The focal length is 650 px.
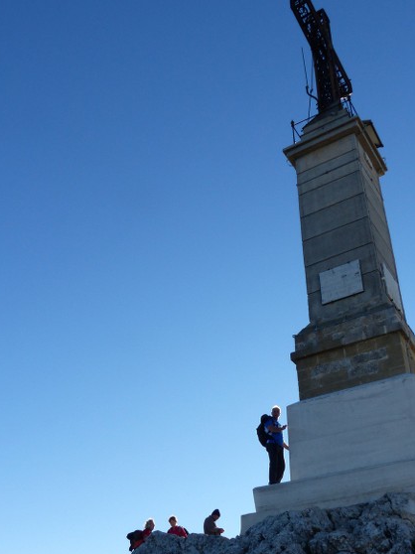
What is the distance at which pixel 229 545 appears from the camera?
6963 millimetres

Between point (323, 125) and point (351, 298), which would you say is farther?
point (323, 125)

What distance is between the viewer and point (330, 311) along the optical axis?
32.9 ft

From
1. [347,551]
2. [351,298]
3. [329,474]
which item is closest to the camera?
[347,551]

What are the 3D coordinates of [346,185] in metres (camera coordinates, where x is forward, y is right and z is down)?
(11.05, 2.35, -1.54)

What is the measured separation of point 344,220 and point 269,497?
4.74 meters

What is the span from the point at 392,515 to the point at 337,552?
787mm

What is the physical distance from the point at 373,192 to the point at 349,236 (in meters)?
1.45

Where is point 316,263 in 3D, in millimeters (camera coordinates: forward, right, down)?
(10595, 1766, -216)

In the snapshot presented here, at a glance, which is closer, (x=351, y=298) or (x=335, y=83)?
(x=351, y=298)

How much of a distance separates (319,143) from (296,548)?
7512 millimetres

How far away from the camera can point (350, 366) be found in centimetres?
922

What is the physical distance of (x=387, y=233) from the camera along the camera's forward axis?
11.4 meters

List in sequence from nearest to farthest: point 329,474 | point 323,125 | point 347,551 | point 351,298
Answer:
point 347,551
point 329,474
point 351,298
point 323,125

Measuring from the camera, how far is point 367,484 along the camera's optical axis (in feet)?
25.2

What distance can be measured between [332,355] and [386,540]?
3.51 meters

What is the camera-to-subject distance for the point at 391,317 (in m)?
9.18

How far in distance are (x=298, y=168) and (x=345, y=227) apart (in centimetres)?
185

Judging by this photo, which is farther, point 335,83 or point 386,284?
point 335,83

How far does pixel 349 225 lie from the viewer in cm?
1059

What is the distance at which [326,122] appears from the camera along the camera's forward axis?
12084mm

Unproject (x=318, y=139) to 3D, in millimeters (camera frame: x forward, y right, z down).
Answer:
(11785, 1979, -2449)

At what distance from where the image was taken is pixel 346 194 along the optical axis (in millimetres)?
10956
